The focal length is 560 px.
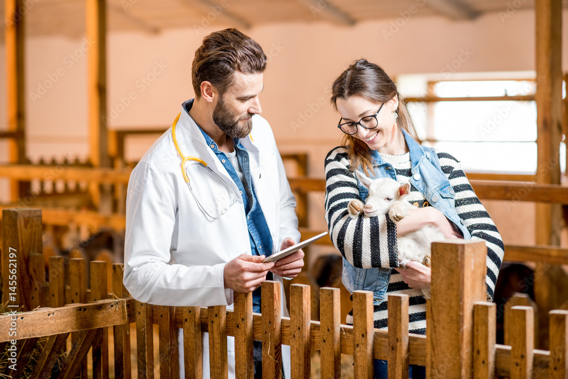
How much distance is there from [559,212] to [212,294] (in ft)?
10.5

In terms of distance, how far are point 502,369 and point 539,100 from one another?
2.79 m

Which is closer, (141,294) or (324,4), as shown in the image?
(141,294)

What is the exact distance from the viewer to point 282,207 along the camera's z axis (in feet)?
6.84

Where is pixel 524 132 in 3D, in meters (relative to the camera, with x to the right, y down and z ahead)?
(2.83, -0.68, 6.64)

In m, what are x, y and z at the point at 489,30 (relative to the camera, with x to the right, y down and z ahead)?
(2.43, -1.87, 6.67)

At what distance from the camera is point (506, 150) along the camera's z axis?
6.81 metres

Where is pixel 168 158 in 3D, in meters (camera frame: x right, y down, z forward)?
(-0.35, -0.09, 1.70)

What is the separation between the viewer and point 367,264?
5.09 ft

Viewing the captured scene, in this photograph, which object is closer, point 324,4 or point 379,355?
point 379,355

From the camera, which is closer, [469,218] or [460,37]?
[469,218]

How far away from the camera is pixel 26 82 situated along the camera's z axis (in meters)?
11.0

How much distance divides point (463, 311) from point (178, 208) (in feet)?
2.84

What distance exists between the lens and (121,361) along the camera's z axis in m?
2.03

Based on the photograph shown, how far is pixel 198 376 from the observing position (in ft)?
5.95

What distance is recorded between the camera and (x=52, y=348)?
6.38ft

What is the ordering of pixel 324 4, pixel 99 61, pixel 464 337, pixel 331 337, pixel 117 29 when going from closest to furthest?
pixel 464 337, pixel 331 337, pixel 99 61, pixel 324 4, pixel 117 29

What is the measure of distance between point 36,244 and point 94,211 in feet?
13.9

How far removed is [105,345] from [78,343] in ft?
0.34

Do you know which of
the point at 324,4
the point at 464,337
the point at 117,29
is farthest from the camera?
the point at 117,29

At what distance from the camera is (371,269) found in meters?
1.65

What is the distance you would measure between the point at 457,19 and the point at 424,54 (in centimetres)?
56

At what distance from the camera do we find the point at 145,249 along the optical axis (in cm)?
162
